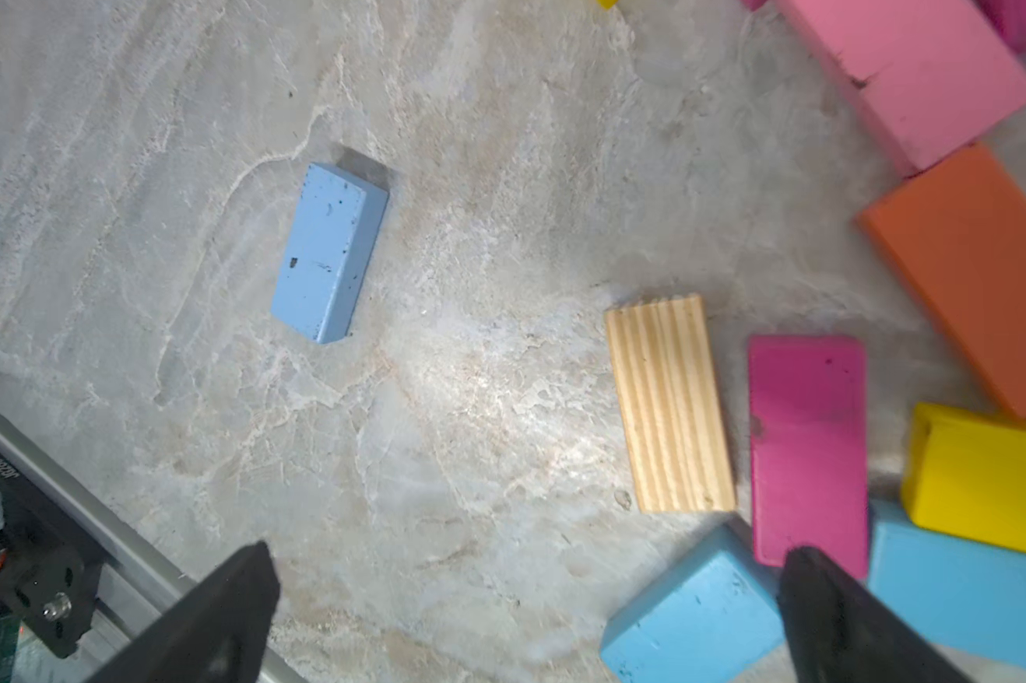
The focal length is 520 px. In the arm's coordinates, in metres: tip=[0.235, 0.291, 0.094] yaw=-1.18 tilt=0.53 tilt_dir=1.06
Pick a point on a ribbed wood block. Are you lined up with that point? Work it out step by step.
Ribbed wood block: pixel (669, 407)
Where the gripper would land: (621, 436)
Offset right in the picture ≈ 0.015 m
Offset up in the picture ≈ 0.010 m
Picture right, in the arm's axes = (cos(yaw), sin(yaw)) = (cos(-1.18), sin(-1.18)) = (0.381, -0.925)
Picture up, in the arm's axes = (-sin(yaw), cos(yaw)) = (0.925, 0.381)
Move = offset right * picture right + offset up * picture up = 0.015 * (0.381, -0.925) + 0.010 * (0.925, 0.381) = (0.015, -0.010) m
Target = tip + move = (0.235, 0.291) + (0.015, -0.010) = (0.250, 0.281) m
Distance to move = sqrt(0.015^2 + (-0.010)^2) = 0.018 m
Lined up (within 0.02 m)? 0.018 < 0.02, so yes
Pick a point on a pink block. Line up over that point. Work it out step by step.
Pink block: pixel (901, 30)
Where the gripper would land: (621, 436)
Offset right in the picture ≈ 0.071 m
Offset up in the picture ≈ 0.106 m
Picture right, in the arm's axes = (cos(yaw), sin(yaw)) = (cos(-1.18), sin(-1.18)) = (0.381, -0.925)
Picture up, in the arm's axes = (-sin(yaw), cos(yaw)) = (0.925, 0.381)
Move = offset right * picture right + offset up * picture up = 0.071 * (0.381, -0.925) + 0.106 * (0.925, 0.381) = (0.125, -0.025) m
Target = tip + move = (0.235, 0.291) + (0.125, -0.025) = (0.360, 0.266) m
Distance to move = sqrt(0.125^2 + (-0.025)^2) = 0.127 m
Lined up already (within 0.02 m)? 0.127 >= 0.02, so no
